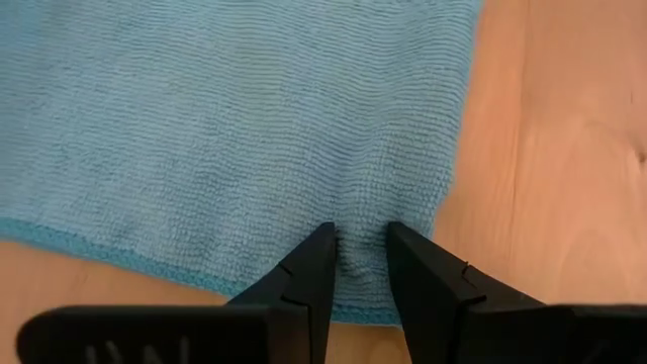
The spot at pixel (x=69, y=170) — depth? ~4.5 inches
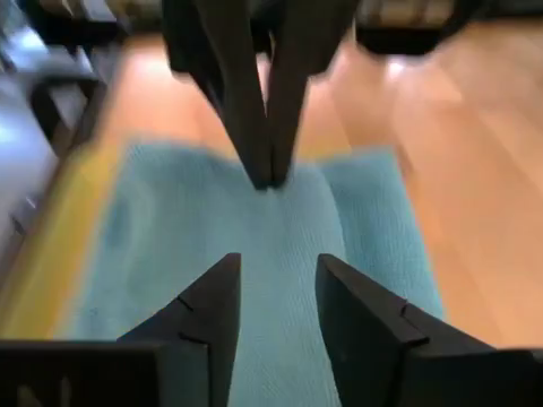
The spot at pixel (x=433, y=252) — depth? ~11.0 inches
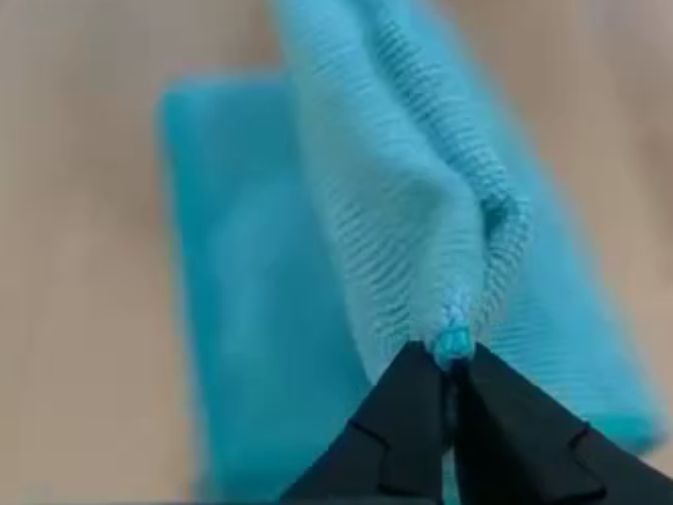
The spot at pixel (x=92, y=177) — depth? ~8.7 inches
